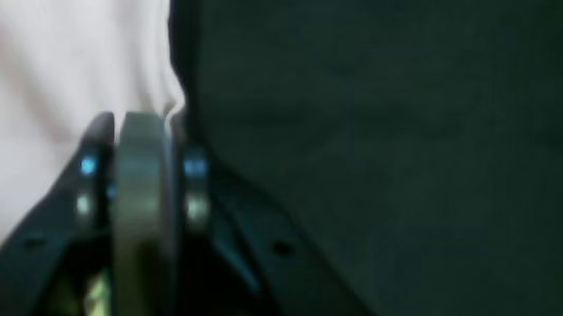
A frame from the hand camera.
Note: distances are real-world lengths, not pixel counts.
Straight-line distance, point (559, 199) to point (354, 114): 7 cm.
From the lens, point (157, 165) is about 9 cm away.
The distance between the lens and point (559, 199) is 20 cm.
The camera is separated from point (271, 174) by 18 cm.
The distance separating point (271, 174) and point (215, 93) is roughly 3 cm.
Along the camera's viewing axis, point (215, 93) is 18 cm out.
